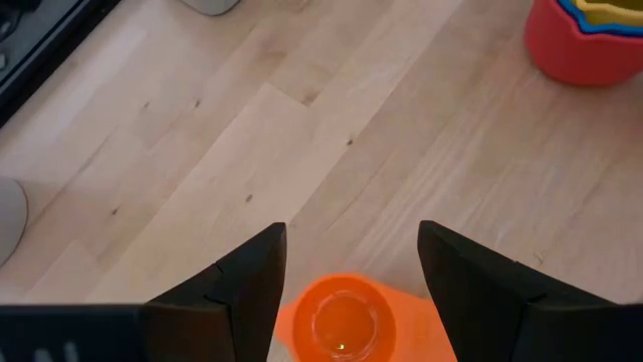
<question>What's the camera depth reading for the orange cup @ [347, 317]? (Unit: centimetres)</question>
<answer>19 cm.</answer>
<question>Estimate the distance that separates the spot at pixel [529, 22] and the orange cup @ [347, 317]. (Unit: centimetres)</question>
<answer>23 cm.</answer>
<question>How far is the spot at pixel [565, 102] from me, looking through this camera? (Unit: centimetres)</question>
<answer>21 cm.</answer>
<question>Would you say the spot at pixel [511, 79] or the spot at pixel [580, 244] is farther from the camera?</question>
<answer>The spot at pixel [511, 79].</answer>
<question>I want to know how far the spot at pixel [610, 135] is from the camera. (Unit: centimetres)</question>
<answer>20 cm.</answer>
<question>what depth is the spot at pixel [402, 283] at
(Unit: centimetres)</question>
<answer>20 cm.</answer>
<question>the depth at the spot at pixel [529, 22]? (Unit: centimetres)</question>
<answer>22 cm.</answer>
